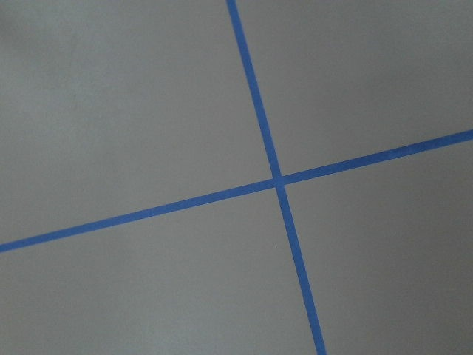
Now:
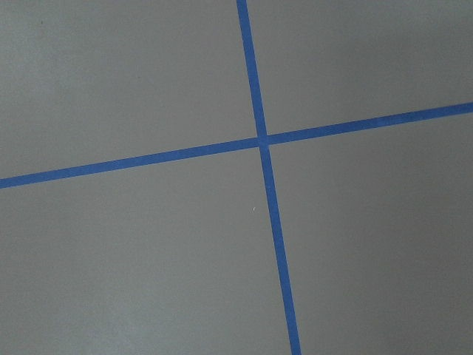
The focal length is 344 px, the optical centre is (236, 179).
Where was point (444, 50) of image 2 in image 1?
[446, 79]
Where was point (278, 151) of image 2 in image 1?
[293, 189]
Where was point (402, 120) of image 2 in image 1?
[411, 150]
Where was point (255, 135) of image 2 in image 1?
[270, 177]
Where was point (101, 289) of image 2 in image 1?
[142, 328]
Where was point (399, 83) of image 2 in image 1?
[404, 116]
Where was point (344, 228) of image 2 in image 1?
[365, 259]
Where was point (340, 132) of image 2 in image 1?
[351, 167]
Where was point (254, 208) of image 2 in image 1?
[276, 245]
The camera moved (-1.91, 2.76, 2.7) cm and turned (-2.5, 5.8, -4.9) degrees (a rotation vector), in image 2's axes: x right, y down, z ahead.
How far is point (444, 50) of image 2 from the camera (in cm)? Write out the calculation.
Same point in image 1: (446, 79)
Lens distortion: small
With the camera's turn undone = (446, 79) rotated by (2.5, -5.8, 4.9) degrees = (411, 85)
Disparity in y = 85 - 50 = 35 px
Pixels from centre = 85 - 179 = -94 px
Depth = (focal length * move down - pixels from centre * move ahead) / disparity = (344 * 2.76 - (-94) * 2.7) / 35 = (949.44 - (-253.8)) / 35 = 1203.24 / 35 = 34.4 cm
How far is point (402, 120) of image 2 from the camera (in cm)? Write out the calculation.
Same point in image 1: (411, 150)
Lens distortion: small
With the camera's turn undone = (411, 150) rotated by (2.5, -5.8, 4.9) degrees = (372, 149)
Disparity in x = 372 - 402 = -30 px
Pixels from centre = 372 - 236 = 136 px
Depth = (focal length * move right - pixels from centre * move ahead) / disparity = (344 * (-1.91) - 136 * 2.7) / (-30) = (-657.04 - 367.2) / (-30) = -1024.24 / (-30) = 34.1 cm
